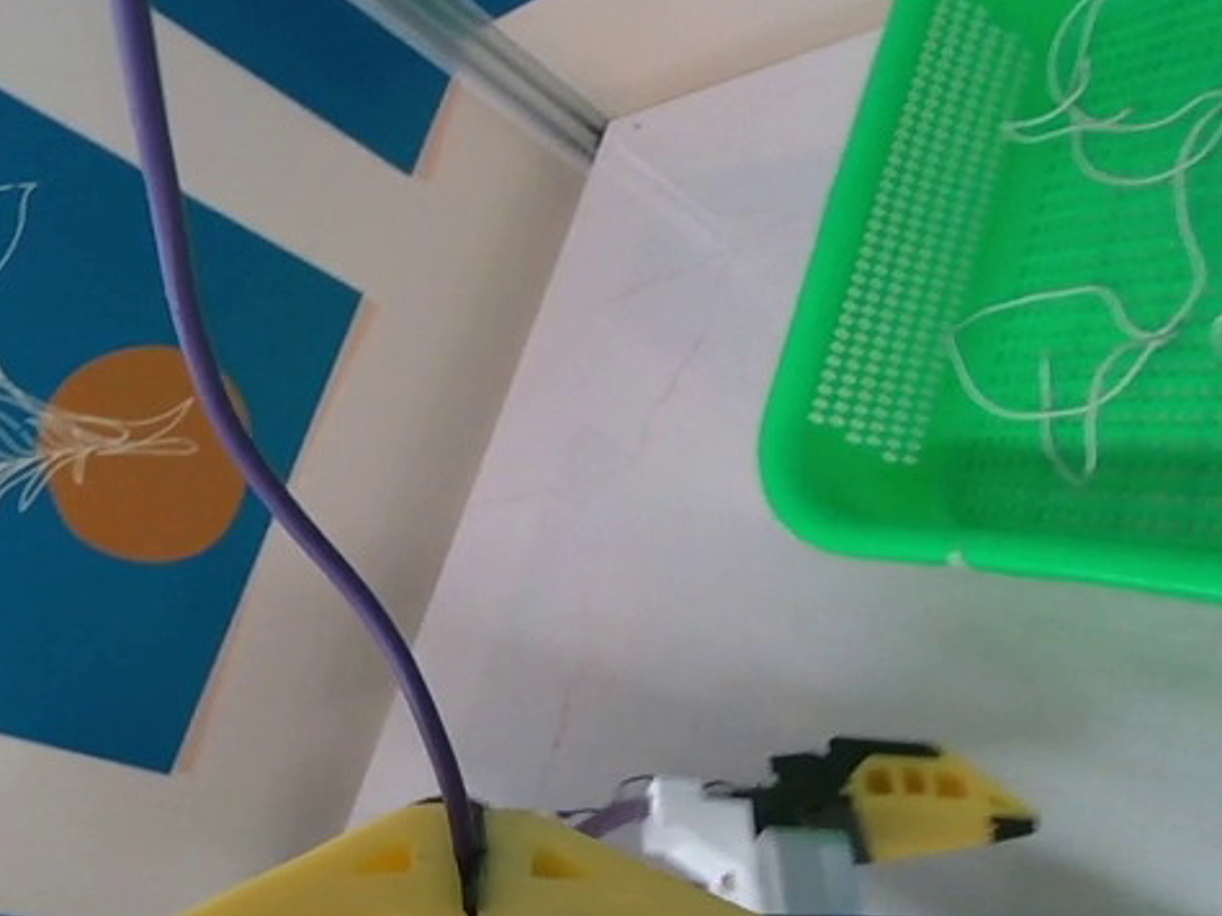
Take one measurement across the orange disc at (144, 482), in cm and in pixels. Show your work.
Real size: about 15.8 cm
Edge pixels: (85, 364), (182, 557)
Size in the image = sqrt((182 - 85)^2 + (557 - 364)^2) = 216 px
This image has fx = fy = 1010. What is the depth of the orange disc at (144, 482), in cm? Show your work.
Depth = focal length * real size / size in the image = 1010 * 15.8 / 216 = 73.9 cm
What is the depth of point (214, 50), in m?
0.75
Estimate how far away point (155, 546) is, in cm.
75.5
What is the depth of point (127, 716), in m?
0.76
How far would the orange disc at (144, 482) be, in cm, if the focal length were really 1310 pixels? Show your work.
Depth = focal length * real size / size in the image = 1310 * 15.8 / 216 = 95.8 cm
